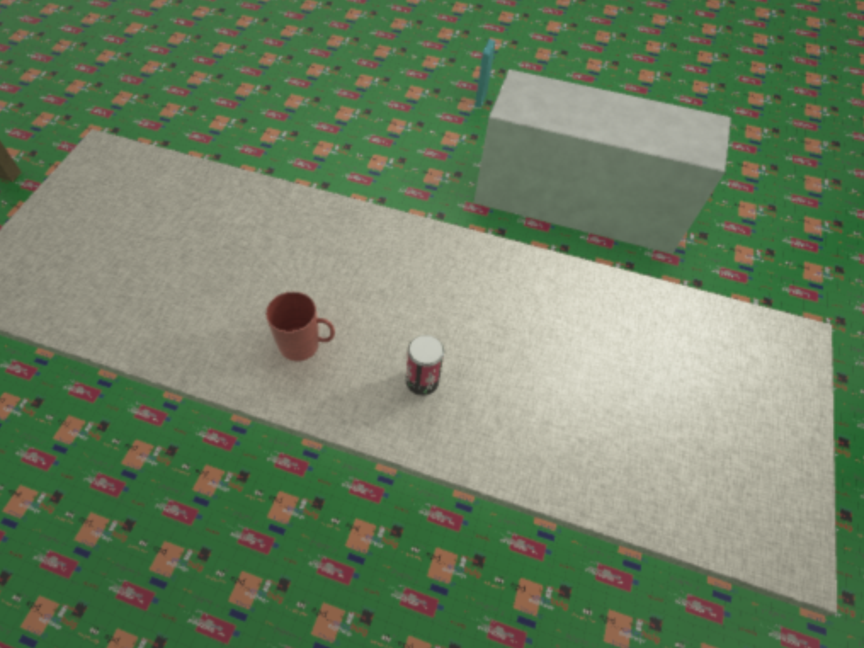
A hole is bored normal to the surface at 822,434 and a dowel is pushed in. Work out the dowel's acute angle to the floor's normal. 0 deg
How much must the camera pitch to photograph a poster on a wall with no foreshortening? 55 deg
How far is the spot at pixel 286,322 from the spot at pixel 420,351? 30.7 cm
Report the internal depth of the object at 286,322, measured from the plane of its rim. 10.8 cm
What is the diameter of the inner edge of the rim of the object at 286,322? 9.0 cm
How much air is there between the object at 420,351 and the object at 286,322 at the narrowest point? 15.4 cm
